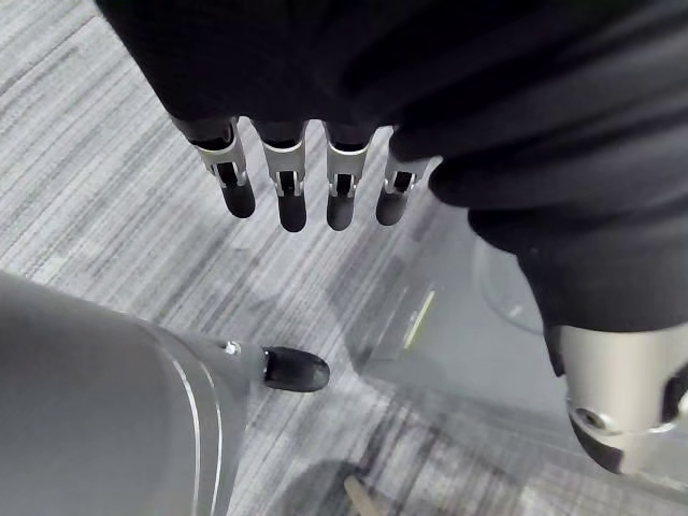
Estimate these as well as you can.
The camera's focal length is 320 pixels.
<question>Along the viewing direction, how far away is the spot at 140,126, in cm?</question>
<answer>57.2 cm</answer>
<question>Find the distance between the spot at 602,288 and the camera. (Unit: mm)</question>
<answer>61 mm</answer>
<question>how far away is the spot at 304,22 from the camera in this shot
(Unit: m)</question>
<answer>0.049 m</answer>
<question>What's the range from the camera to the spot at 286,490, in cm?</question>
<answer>49.9 cm</answer>
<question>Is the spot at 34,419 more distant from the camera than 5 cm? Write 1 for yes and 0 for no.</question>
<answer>1</answer>
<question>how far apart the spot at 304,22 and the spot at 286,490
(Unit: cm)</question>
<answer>59.4 cm</answer>
